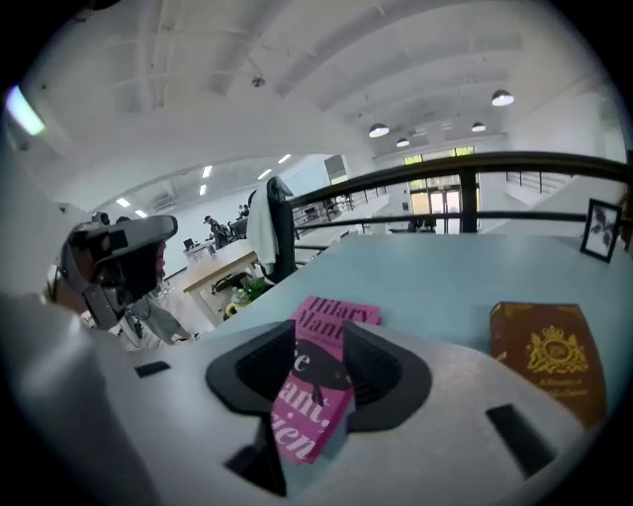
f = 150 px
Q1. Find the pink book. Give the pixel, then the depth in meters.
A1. (335, 313), 0.25 meters

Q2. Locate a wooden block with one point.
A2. Wooden block not found

